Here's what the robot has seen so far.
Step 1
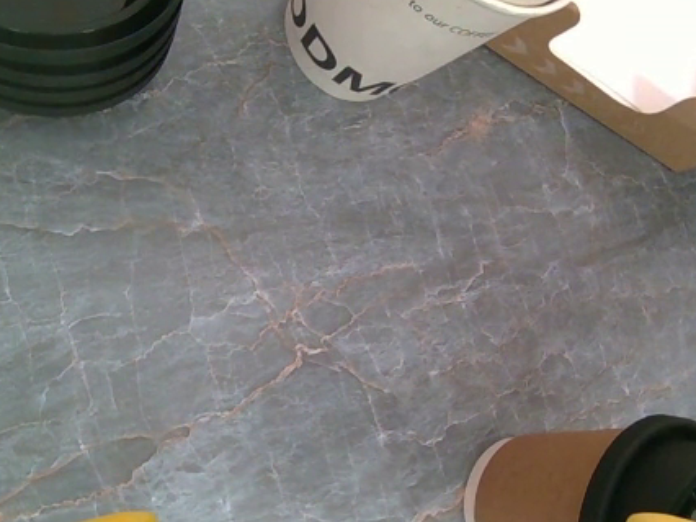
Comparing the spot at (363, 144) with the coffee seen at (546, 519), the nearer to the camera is the coffee seen at (546, 519).
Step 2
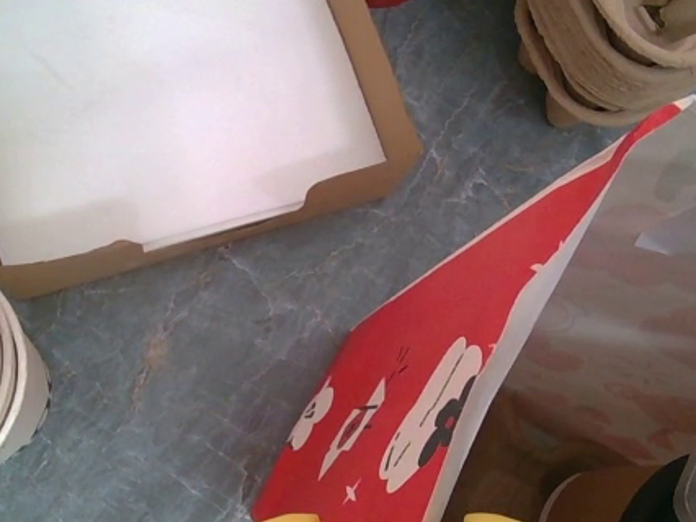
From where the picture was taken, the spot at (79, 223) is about 31.7cm away.
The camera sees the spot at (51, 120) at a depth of 32.6cm.
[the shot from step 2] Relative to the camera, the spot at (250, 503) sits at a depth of 31.4cm.
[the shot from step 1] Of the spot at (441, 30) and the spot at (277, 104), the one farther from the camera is the spot at (277, 104).
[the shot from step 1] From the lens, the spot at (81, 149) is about 24.4cm away.
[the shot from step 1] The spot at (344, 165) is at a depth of 29.2cm.
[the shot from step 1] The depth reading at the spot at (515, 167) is 33.8cm.
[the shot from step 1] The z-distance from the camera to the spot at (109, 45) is 20.0cm.
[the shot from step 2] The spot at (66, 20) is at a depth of 34.2cm.
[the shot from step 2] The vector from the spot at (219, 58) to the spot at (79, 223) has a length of 11.6cm.
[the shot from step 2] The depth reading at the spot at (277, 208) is 33.6cm.
